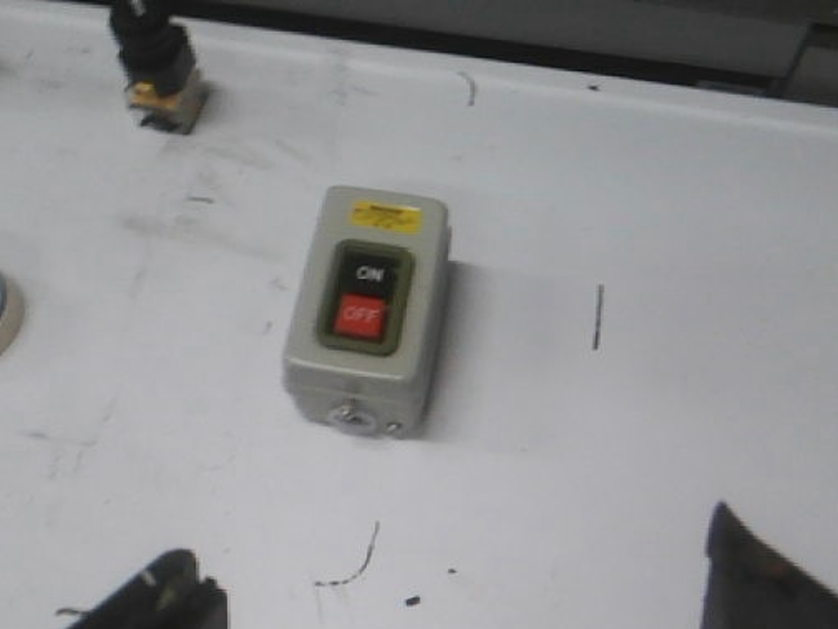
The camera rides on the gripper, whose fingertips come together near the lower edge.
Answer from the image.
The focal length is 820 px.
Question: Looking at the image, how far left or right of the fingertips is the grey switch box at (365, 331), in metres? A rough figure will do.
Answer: Should be 0.04 m left.

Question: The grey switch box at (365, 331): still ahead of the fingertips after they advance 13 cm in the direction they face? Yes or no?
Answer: Yes

